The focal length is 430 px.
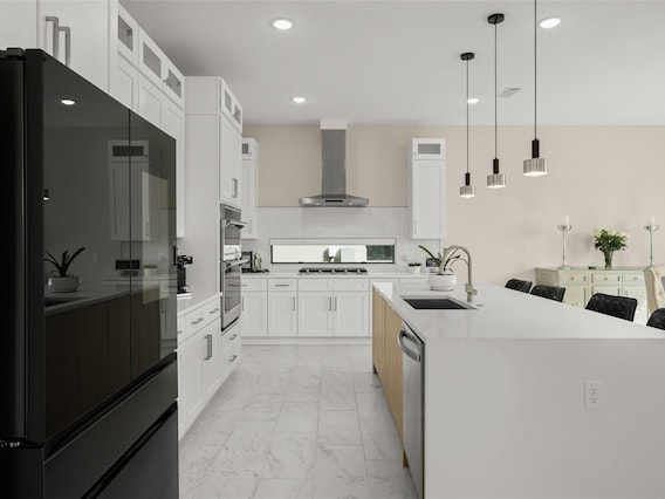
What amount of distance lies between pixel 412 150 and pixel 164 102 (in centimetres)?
345

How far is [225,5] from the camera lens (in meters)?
2.99

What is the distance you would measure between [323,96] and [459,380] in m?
3.88

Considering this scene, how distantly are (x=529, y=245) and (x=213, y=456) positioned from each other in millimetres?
5109

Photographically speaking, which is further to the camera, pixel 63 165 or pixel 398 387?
pixel 398 387

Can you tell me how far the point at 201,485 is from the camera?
2.25 m

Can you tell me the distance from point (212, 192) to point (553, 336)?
8.90ft

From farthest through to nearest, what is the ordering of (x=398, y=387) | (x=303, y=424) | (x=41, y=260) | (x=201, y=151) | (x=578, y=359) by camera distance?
(x=201, y=151) > (x=303, y=424) > (x=398, y=387) > (x=578, y=359) > (x=41, y=260)

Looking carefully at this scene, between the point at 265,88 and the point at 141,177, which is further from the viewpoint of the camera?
the point at 265,88

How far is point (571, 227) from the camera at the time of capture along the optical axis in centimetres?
606

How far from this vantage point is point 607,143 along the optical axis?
6.08 meters

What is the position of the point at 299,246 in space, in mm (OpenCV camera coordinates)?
(-472, -41, 6133)

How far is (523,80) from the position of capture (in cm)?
437

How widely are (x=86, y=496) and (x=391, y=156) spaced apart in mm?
5511

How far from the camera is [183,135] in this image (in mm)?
3479

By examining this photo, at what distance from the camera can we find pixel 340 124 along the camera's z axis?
5777 millimetres

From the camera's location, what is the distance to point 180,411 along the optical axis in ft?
8.37

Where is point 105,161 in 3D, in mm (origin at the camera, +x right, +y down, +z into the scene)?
(-595, -232, 1143)

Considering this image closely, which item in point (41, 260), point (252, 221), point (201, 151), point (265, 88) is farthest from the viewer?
point (252, 221)

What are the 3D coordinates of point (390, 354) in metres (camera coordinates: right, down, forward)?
(0.39, 0.70, 2.89)

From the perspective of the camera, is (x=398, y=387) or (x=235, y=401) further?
(x=235, y=401)

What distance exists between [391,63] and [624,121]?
3.90m

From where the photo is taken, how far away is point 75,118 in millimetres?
1008
